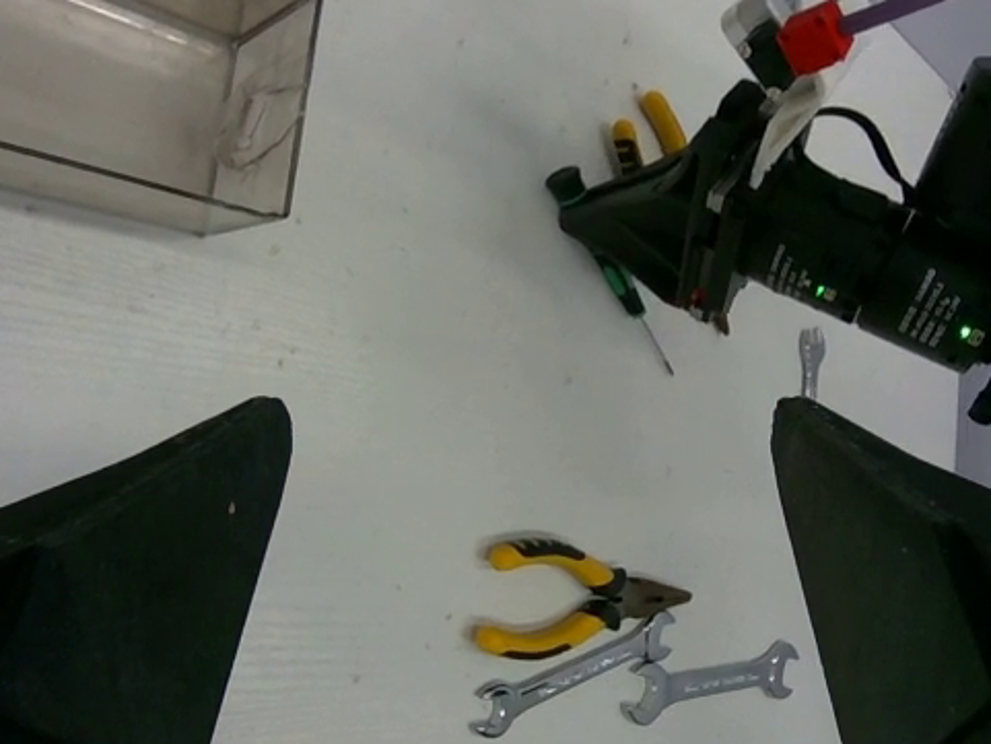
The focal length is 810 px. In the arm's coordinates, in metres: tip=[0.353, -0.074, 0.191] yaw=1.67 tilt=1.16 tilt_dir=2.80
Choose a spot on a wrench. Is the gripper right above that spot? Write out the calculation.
Wrench: pixel (509, 699)
Spot straight below the gripper: (169, 407)
Error right in the image: about 0.163 m
Error up in the image: about -0.145 m
Image right, in the arm's axes = (cos(yaw), sin(yaw)) = (cos(1.67), sin(1.67)) = (-0.099, 0.995)
Image up, in the arm's axes = (-sin(yaw), cos(yaw)) = (-0.995, -0.099)
Move = error right * image right + error up * image up = 0.163 * (-0.099, 0.995) + (-0.145) * (-0.995, -0.099) = (0.128, 0.177) m
Target = tip + move = (0.353, -0.074) + (0.128, 0.177) = (0.481, 0.103) m
Distance to move = sqrt(0.128^2 + 0.177^2) = 0.218 m
Lined up (within 0.02 m)? 0.218 >= 0.02, so no
